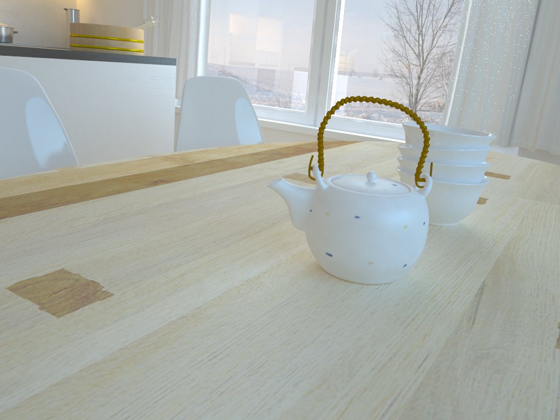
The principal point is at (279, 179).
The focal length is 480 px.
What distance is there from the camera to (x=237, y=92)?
1.93 m

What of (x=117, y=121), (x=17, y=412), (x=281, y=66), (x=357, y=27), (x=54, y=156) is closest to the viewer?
(x=17, y=412)

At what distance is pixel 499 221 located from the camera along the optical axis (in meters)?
0.86

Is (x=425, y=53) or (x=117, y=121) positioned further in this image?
(x=425, y=53)

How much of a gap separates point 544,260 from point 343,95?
281 cm

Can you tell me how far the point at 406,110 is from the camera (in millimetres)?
559

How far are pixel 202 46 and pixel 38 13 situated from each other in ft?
5.73

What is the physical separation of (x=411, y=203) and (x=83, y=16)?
16.0ft

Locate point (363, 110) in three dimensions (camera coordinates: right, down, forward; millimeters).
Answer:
(575, -478, 3337)

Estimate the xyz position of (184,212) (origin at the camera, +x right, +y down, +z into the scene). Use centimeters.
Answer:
(-15, 5, 76)

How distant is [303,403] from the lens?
1.16 feet

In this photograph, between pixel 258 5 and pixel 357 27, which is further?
pixel 258 5

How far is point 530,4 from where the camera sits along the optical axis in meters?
2.52

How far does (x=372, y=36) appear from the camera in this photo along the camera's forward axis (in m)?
3.22

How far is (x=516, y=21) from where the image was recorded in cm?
256

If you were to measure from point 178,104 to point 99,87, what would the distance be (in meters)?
1.91

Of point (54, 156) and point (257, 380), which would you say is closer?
point (257, 380)

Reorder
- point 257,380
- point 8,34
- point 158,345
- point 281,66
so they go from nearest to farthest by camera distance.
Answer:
point 257,380, point 158,345, point 281,66, point 8,34

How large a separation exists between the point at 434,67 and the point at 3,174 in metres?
2.54

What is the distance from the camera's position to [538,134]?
102 inches

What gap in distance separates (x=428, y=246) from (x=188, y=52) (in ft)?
11.4

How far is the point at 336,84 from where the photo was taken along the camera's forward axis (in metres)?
3.42

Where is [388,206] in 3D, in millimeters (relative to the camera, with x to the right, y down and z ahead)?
(117, 30, 522)
